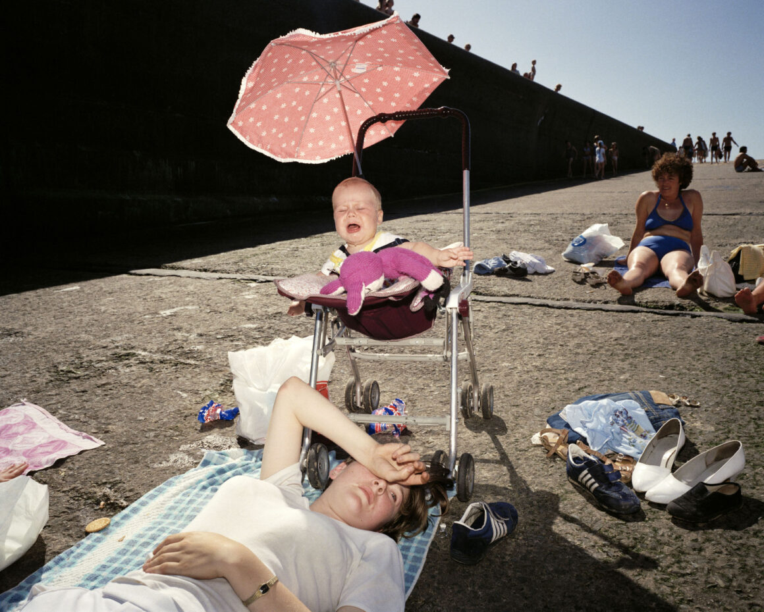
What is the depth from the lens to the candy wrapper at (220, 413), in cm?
313.7
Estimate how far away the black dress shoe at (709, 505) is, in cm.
214.6
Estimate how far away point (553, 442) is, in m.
2.713
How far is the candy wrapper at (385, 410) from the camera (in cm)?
304.3
